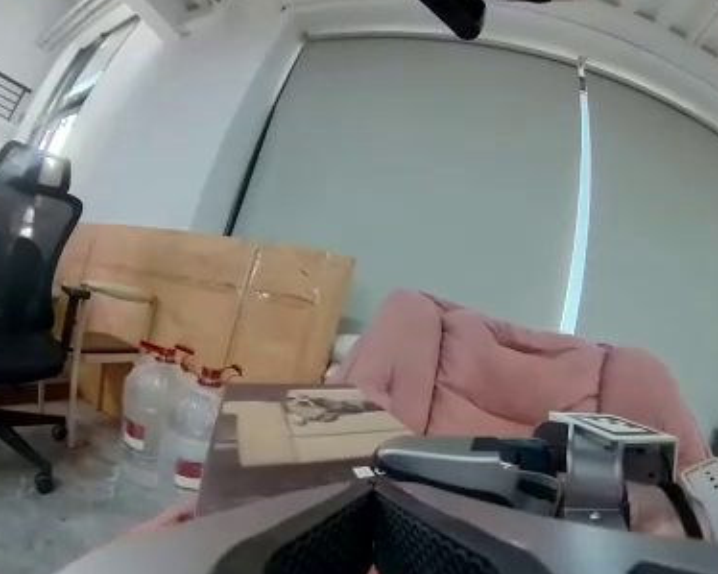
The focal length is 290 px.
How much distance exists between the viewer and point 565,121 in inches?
48.32

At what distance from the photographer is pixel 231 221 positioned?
152.3 centimetres

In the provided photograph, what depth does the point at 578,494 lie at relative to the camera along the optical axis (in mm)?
86

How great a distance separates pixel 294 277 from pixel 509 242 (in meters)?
0.898

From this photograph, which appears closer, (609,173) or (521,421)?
(521,421)

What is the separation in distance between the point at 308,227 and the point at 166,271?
69.2cm

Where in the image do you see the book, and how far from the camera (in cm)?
[315,423], 22.7 cm

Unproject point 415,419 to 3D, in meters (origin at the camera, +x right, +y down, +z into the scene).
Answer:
(0.090, 0.208, 0.419)

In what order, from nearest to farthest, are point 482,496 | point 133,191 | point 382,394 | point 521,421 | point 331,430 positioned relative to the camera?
1. point 482,496
2. point 331,430
3. point 382,394
4. point 521,421
5. point 133,191

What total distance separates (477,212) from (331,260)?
0.683m

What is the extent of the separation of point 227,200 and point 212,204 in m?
0.106

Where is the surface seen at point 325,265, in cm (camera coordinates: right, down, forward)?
(-12.1, -7.7, 105.1)

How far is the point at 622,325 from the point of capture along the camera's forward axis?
3.202 ft

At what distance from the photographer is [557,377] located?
0.460 meters

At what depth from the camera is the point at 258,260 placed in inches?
43.96

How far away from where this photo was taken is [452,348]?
21.15 inches

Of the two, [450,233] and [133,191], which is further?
[133,191]

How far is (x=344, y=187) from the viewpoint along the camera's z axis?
140.2 cm
